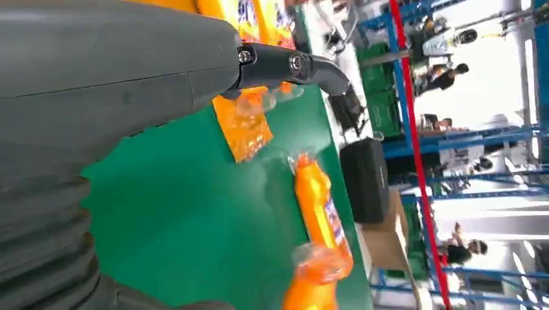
Looking through the camera, the spot at pixel (340,290) is about 719 millimeters away.
The estimated depth of the spot at pixel (237,105) from the camera is 449 millimeters.
Along the camera's viewing axis, the spot at pixel (253,99) is 441 millimeters out.
